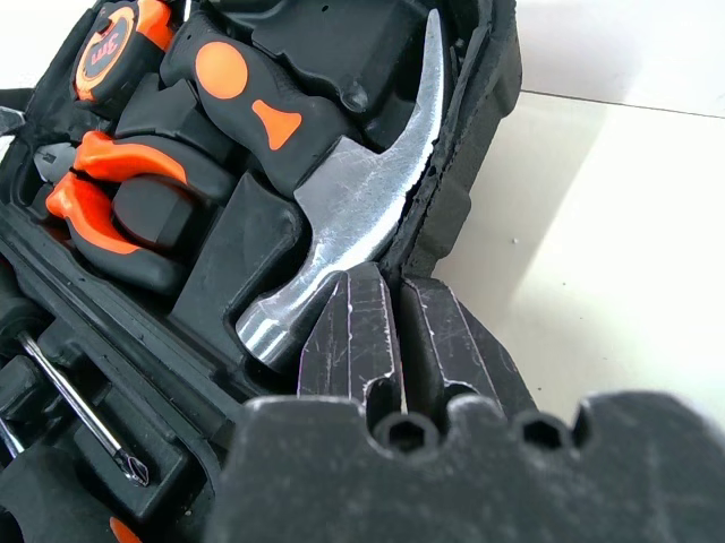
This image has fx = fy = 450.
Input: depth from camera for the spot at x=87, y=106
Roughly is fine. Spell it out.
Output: One hundred seventy-one millimetres.
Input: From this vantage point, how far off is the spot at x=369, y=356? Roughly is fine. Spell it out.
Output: Sixty-six millimetres.
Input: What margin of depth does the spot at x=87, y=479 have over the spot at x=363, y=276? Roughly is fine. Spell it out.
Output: Thirty-five millimetres.
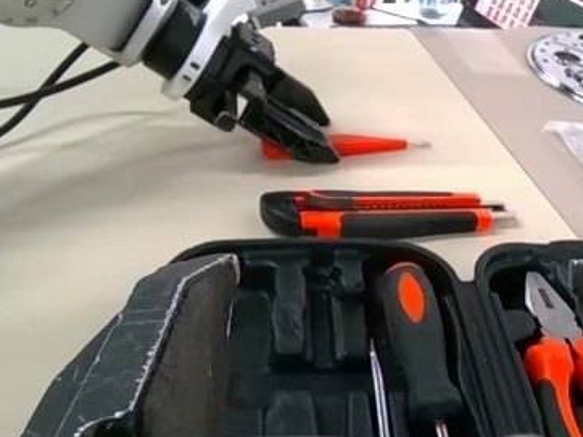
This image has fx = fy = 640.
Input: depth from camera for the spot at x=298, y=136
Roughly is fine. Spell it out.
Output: Four hundred twenty-four millimetres.
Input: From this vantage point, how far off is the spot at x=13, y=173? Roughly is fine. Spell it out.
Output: Four hundred twenty-four millimetres.
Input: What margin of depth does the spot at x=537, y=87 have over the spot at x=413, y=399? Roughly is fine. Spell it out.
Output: Three hundred thirty millimetres.
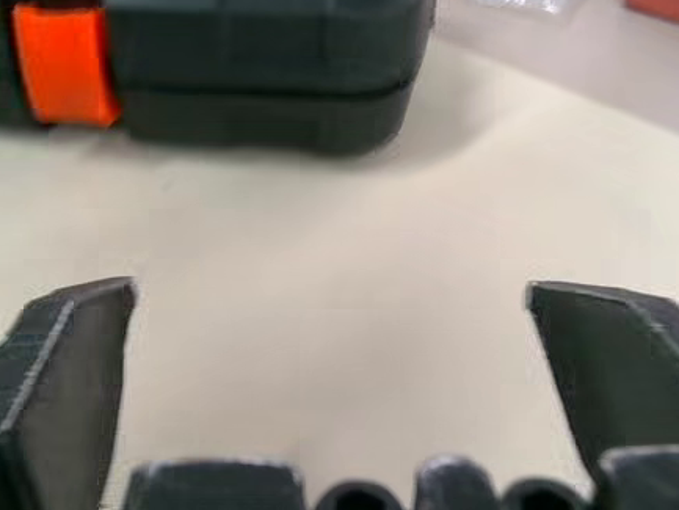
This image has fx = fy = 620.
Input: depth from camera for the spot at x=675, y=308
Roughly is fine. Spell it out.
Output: Eighty-two millimetres.
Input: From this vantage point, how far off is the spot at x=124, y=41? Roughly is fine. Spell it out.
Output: One hundred ninety-two millimetres.
